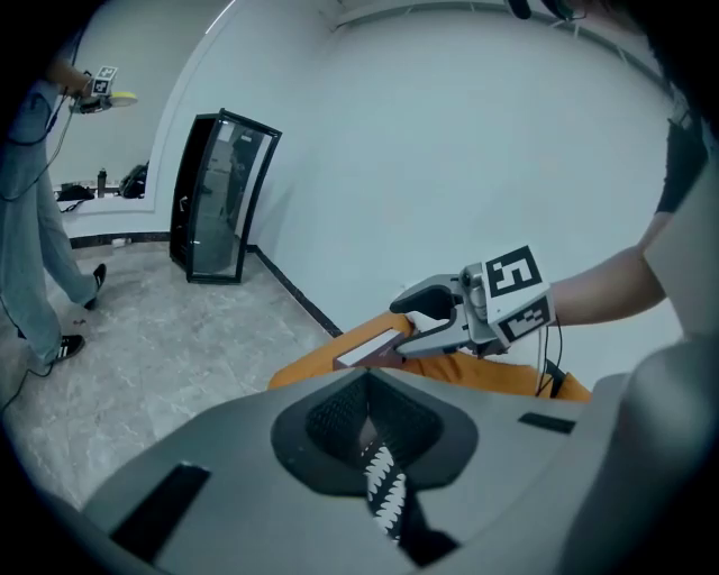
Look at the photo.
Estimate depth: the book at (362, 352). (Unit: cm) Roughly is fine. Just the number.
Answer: 24
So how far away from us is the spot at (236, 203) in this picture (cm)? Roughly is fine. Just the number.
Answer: 83
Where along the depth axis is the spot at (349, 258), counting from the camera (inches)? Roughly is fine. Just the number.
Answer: 37
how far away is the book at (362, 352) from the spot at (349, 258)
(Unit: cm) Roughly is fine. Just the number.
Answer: 75
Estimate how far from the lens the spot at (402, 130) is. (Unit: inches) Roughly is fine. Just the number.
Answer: 26
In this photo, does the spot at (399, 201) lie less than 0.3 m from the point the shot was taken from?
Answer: no
